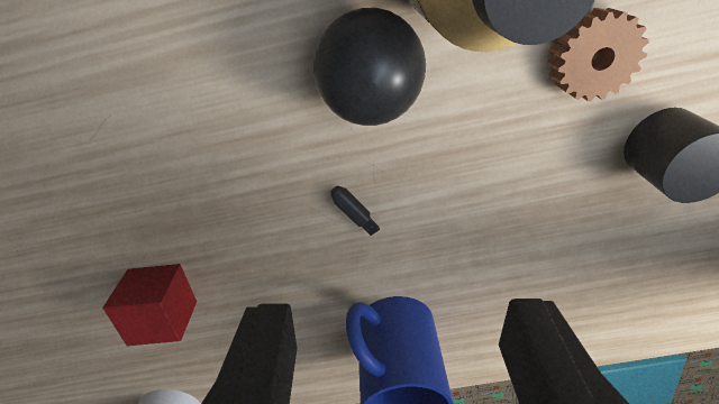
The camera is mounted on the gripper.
**Question:** Is the fingertip distance to the block shorter than 100 millimetres? Yes or no?
**Answer:** No.

**Question:** How far must you still advance to be level with the mug, in millimeters? A rough figure will do.
**Answer:** 111

**Question:** What is the projected distance from the fingertips to the gear along the approach direction, in millimeters? A rough figure will do.
**Answer:** 155

**Question:** Tell me the sideways distance I'd have to cover to line up with the cylinder. (in millimeters) A rough figure will do. Positive means right.
**Answer:** 167

**Question:** How far is the ball displaced sideways from the gripper fingers, in millimeters? A rough figure will do. Count right as positive.
**Answer:** -5

